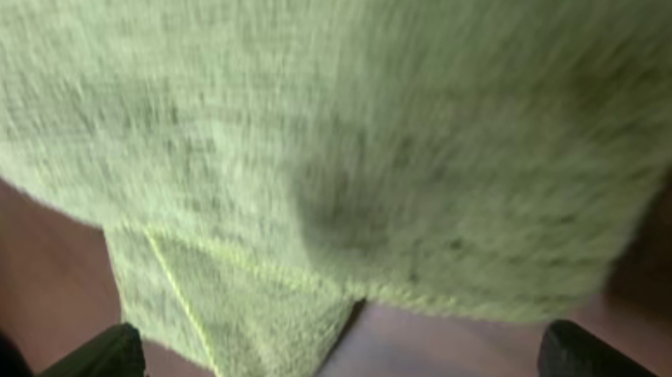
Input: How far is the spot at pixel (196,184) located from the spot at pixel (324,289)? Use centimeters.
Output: Around 3.9 centimeters.
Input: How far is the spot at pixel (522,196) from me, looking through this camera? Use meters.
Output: 0.097 meters from the camera.
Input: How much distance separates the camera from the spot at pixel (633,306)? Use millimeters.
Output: Maybe 100 millimeters.
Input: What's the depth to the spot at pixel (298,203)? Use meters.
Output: 0.118 meters or so.
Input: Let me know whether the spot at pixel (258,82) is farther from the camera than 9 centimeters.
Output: Yes
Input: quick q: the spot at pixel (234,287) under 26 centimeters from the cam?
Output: Yes
